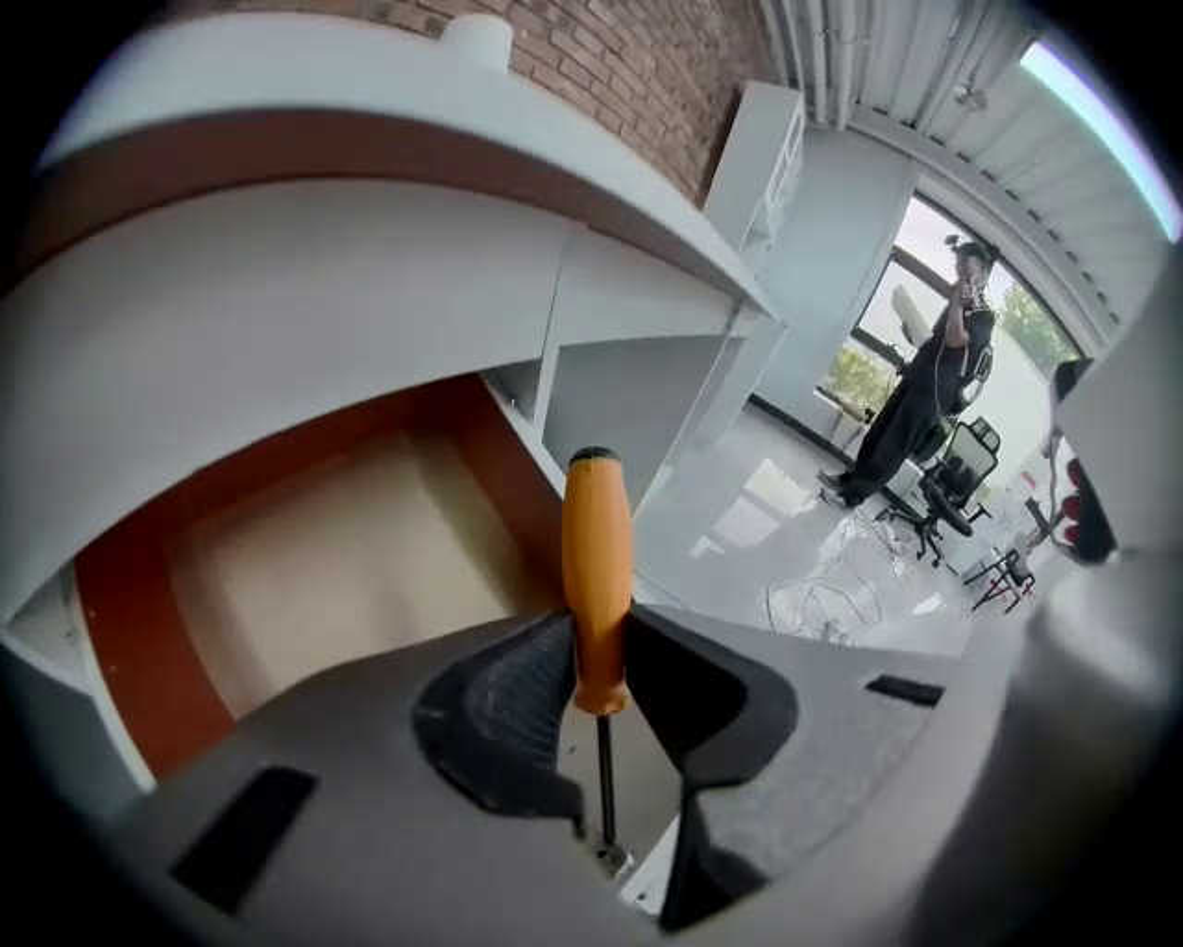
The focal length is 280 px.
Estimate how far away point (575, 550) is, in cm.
9.9
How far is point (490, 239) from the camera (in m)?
0.087
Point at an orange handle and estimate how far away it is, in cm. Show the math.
Pixel: (597, 520)
Edges: (564, 581), (631, 581)
Size in the image = 631 - 564 = 67 px
Actual size ≈ 2.4 cm
Distance from the camera = focal length · actual size / size in the image = 280 · 2.4 / 67 = 10.0 cm
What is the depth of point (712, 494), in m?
1.244
